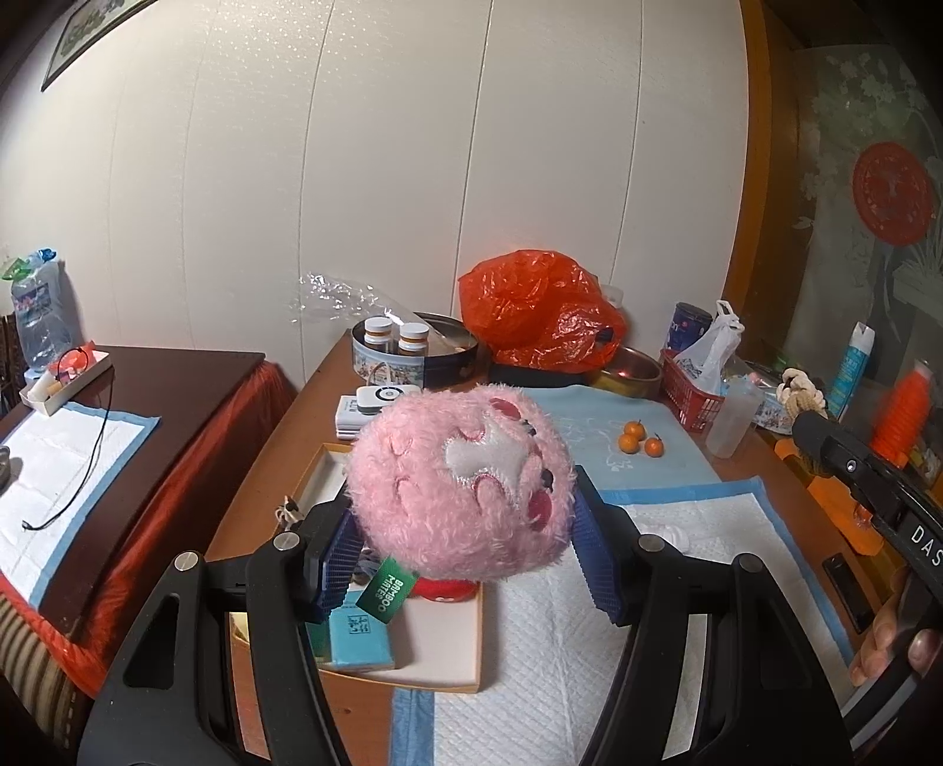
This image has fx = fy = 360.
Operator: Would making a life-size cutout of the orange plastic bag at (538, 309) as large as the pink plush toy really is require scaling it up?
Robot: No
Operator: Pushing the red basket at (695, 408) leftward: does that bring it nearer the image centre?
Robot: Yes
